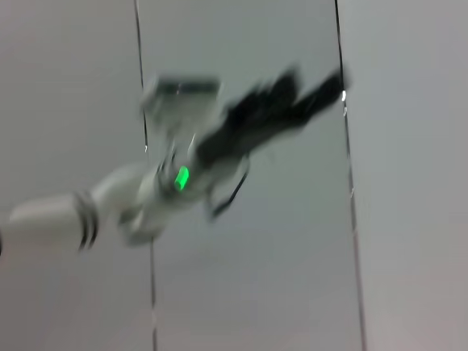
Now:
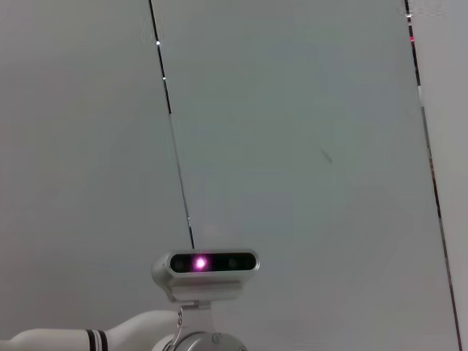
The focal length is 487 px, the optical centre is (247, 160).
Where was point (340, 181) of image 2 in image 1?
[279, 170]
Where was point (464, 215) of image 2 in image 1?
[371, 204]
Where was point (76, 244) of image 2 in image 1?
[46, 198]
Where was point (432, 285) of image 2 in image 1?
[343, 262]
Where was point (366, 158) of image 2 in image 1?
[301, 154]
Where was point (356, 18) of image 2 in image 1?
[302, 46]
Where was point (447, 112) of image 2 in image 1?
[364, 124]
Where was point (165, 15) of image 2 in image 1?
[152, 17]
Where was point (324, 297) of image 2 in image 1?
[258, 265]
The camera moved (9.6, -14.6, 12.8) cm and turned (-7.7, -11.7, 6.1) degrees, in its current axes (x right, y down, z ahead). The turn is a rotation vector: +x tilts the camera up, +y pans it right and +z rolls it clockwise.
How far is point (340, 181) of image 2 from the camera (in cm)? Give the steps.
In image 1: (279, 170)
Lens distortion: small
Without the rotation = (279, 170) rotated by (7.7, 11.7, -6.1) degrees = (380, 94)
Parallax in y = 94 − 181 = -87 px
Pixels from centre = 94 − 160 = -66 px
Depth = (focal length × move down − pixels from centre × move ahead) / parallax = (487 × (-14.6) − (-66) × 12.8) / (-87) = (-7110.2 − (-844.8)) / (-87) = -6265.4 / (-87) = 72.0 cm
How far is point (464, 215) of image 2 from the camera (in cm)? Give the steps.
In image 1: (371, 204)
Lens distortion: small
Without the rotation = (371, 204) rotated by (7.7, 11.7, -6.1) degrees = (485, 119)
Parallax in y = 119 − 215 = -96 px
Pixels from centre = 119 − 160 = -41 px
Depth = (focal length × move down − pixels from centre × move ahead) / parallax = (487 × (-14.6) − (-41) × 12.8) / (-96) = (-7110.2 − (-524.8)) / (-96) = -6585.4 / (-96) = 68.6 cm
